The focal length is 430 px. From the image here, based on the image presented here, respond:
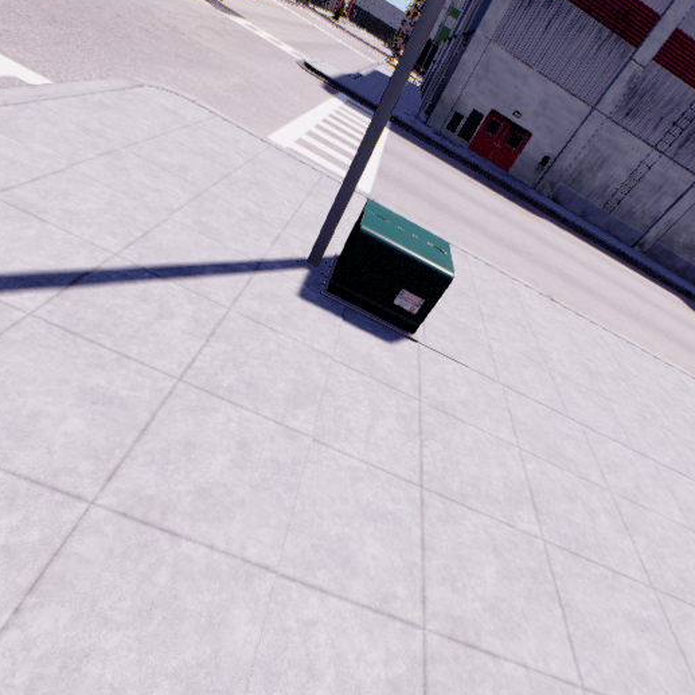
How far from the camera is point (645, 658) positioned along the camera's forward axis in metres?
3.66

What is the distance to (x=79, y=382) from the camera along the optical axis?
315 centimetres

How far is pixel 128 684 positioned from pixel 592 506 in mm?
4988

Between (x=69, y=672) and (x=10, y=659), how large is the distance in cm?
27

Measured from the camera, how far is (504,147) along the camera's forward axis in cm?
2750

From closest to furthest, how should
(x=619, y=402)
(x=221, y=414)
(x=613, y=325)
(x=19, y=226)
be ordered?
(x=221, y=414) < (x=19, y=226) < (x=619, y=402) < (x=613, y=325)

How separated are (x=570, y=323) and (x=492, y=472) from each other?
6786 mm

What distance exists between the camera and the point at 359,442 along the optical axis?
13.3 ft

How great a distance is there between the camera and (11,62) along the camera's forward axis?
737 cm

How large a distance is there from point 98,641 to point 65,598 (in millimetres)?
289

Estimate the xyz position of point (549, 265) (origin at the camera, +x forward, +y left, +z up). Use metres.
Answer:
(14.93, -6.83, 2.72)

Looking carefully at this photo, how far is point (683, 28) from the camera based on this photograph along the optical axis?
2360 centimetres

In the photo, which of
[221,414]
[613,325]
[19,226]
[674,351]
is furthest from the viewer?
[674,351]

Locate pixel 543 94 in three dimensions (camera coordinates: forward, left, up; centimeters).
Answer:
(2576, -1118, 1432)

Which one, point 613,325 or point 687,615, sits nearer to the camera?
point 687,615

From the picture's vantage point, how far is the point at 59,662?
6.43ft

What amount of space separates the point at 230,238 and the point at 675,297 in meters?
26.0

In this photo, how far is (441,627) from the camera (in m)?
3.01

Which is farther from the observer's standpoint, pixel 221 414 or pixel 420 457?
pixel 420 457

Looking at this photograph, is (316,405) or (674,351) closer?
(316,405)

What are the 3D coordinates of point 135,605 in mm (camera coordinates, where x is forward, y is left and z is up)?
(2267, 1174, -1430)

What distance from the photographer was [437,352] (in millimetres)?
6093

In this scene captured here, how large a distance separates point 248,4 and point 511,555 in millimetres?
41391
